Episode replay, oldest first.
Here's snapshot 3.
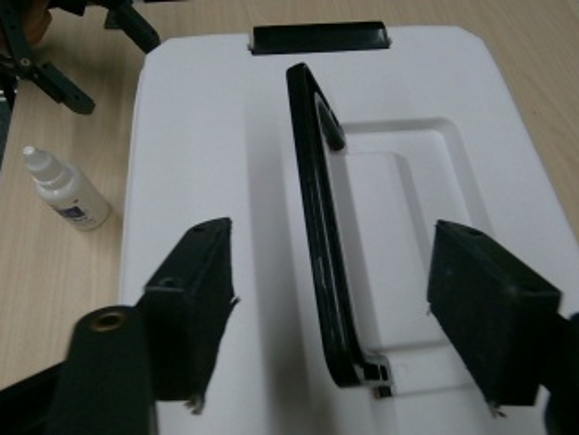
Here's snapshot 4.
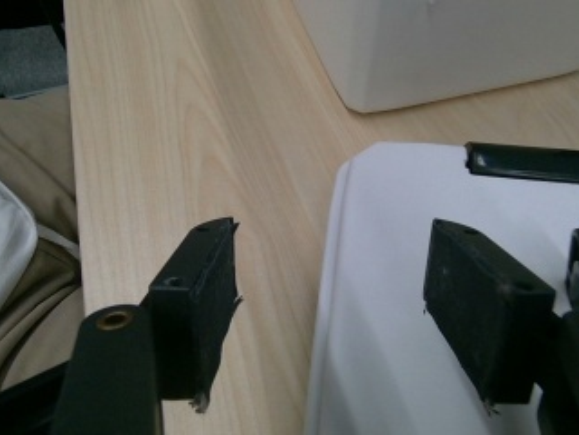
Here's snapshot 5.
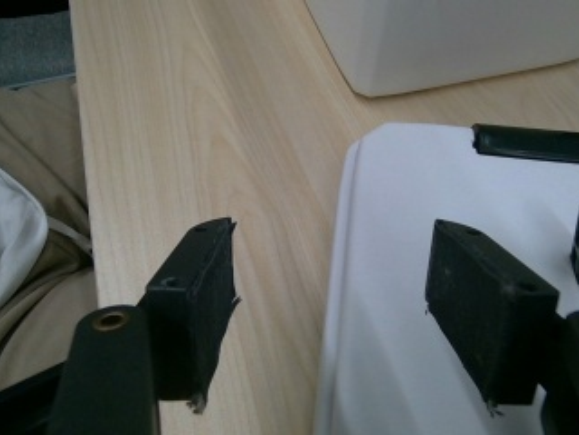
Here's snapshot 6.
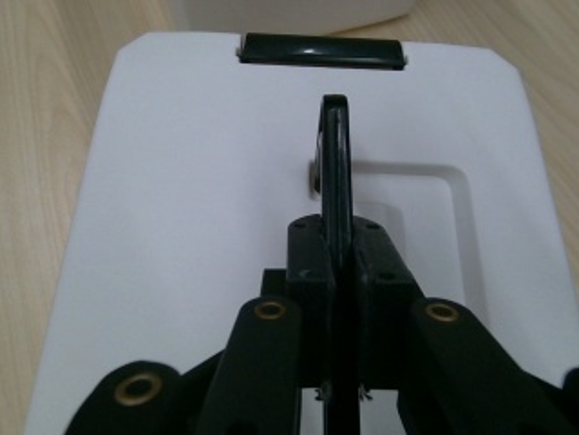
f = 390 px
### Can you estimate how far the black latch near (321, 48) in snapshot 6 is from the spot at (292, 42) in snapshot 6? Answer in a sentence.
The distance from the spot at (292, 42) in snapshot 6 to the black latch near (321, 48) in snapshot 6 is 1.2 cm.

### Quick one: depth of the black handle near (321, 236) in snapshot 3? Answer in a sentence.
From where the picture was taken, the black handle near (321, 236) in snapshot 3 is about 12.1 cm away.

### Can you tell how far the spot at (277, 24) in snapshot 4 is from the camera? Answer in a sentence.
The z-distance from the camera to the spot at (277, 24) in snapshot 4 is 27.4 cm.

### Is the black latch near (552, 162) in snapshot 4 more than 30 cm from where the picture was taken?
no

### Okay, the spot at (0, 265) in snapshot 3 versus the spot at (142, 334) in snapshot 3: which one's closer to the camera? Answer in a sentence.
The spot at (0, 265) in snapshot 3 and the spot at (142, 334) in snapshot 3 differ in depth, and the closer of them is the spot at (142, 334) in snapshot 3.

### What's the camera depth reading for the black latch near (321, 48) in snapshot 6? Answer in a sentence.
Measured from the camera, the black latch near (321, 48) in snapshot 6 is 16.3 cm away.

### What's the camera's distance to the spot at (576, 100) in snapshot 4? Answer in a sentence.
The estimated depth of the spot at (576, 100) in snapshot 4 from the camera is 22.9 cm.

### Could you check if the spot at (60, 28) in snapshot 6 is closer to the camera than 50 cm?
yes

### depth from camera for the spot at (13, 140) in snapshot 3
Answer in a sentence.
The estimated depth of the spot at (13, 140) in snapshot 3 from the camera is 33.5 cm.

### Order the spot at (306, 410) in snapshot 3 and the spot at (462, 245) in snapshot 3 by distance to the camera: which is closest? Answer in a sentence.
The spot at (306, 410) in snapshot 3 and the spot at (462, 245) in snapshot 3 differ in depth, and the closer of them is the spot at (462, 245) in snapshot 3.

